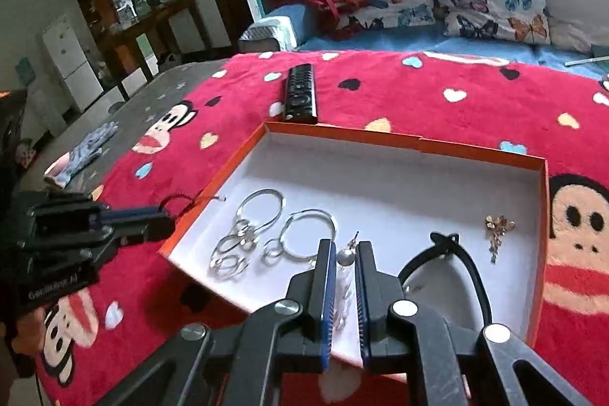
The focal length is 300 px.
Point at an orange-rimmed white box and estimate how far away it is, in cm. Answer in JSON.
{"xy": [540, 222], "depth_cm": 19.0}
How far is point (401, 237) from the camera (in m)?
0.228
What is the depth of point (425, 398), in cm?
4.8
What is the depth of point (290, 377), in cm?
16.6
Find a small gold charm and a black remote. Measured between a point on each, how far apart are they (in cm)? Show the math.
Small gold charm: pixel (500, 226), depth: about 21.1 cm
Black remote: pixel (300, 92), depth: about 39.5 cm
Offset across the image: about 23.4 cm
Depth offset = 39.5 - 21.1 = 18.4 cm
Straight-line distance = sqrt(offset across the image^2 + depth offset^2) = sqrt(23.4^2 + 18.4^2) = 29.8 cm
